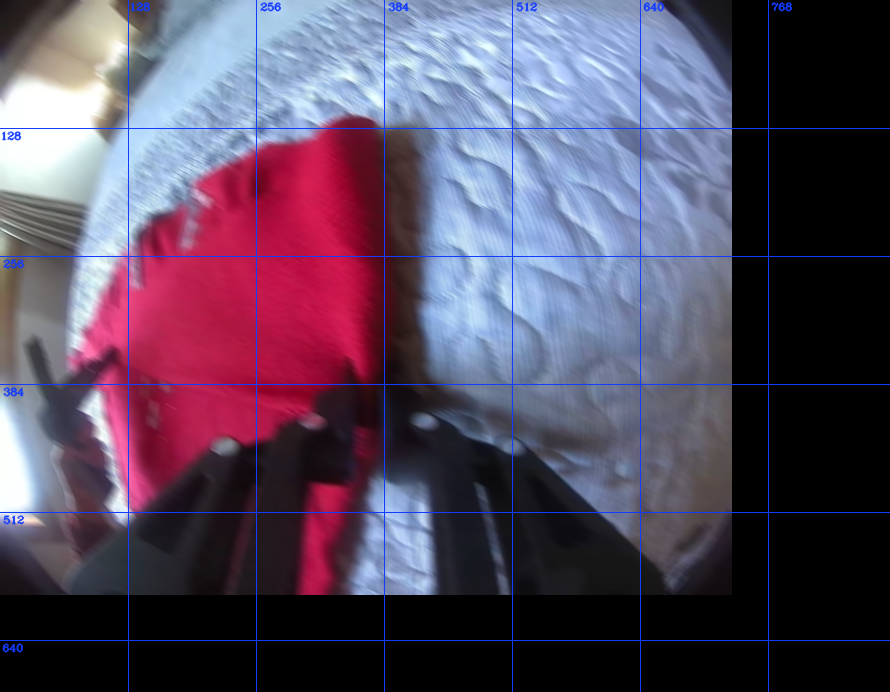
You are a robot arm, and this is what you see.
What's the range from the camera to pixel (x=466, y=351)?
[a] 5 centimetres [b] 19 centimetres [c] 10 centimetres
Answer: c
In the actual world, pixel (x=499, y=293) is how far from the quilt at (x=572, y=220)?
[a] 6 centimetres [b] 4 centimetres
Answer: b
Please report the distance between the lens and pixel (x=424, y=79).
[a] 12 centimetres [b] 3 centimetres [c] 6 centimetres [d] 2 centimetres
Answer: a
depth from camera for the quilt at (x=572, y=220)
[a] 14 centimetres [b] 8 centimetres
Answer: b
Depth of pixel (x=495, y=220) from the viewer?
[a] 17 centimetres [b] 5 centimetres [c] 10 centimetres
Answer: c
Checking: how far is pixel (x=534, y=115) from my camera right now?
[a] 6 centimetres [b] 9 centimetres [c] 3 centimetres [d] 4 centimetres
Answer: b
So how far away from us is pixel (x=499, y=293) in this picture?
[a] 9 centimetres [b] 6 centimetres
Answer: a
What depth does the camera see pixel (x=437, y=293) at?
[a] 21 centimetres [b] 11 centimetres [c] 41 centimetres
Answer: b
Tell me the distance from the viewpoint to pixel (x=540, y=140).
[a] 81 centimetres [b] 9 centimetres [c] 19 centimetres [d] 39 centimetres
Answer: b
